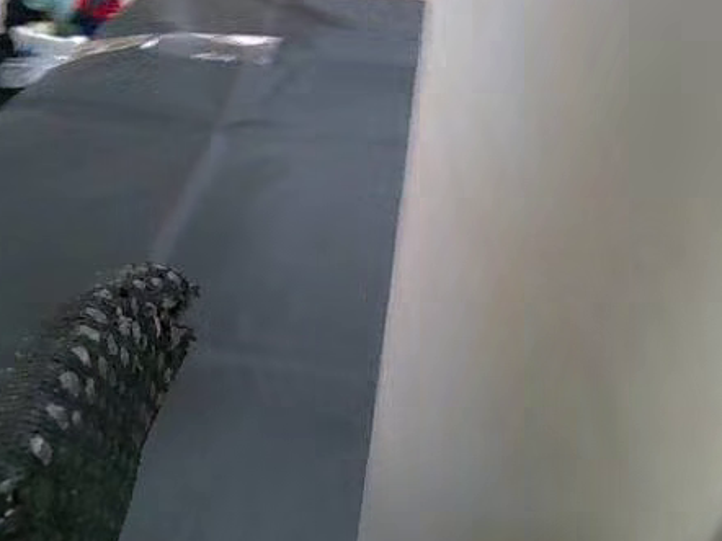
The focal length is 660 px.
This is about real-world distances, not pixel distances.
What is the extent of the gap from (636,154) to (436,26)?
0.021 m

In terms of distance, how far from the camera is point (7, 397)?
6.3 centimetres

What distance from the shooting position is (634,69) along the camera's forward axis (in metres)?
0.051

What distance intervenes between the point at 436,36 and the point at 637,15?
17 millimetres

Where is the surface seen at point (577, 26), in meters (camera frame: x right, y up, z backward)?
(0.016, 0.018, -0.051)

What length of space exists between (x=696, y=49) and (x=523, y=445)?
0.114 ft

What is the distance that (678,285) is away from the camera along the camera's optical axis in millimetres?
56

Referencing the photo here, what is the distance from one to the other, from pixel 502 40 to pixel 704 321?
0.029 metres

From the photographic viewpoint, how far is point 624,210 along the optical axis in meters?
0.055

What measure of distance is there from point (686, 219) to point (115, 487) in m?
0.061

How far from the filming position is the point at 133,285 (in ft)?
0.291

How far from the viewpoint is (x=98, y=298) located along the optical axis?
0.082m

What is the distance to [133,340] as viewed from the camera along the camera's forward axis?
8.0 centimetres

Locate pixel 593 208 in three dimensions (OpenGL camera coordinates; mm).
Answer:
(19, 5, -56)

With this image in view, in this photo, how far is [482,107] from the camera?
5.7 centimetres

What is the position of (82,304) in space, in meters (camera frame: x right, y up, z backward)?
(-0.034, -0.004, -0.078)

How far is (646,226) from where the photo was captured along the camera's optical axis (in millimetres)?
56
